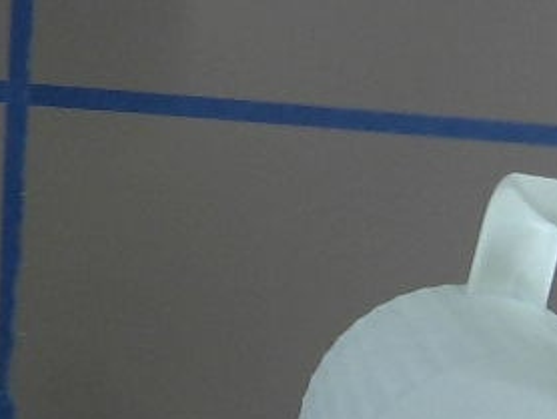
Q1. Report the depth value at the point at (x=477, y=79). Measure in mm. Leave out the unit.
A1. 423

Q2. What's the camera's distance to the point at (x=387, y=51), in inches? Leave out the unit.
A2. 16.5

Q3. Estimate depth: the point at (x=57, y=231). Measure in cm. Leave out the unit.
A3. 42.0

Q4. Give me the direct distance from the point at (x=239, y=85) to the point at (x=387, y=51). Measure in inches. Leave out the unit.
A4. 2.7

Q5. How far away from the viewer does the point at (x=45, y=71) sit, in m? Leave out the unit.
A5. 0.412

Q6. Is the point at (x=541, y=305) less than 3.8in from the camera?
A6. no

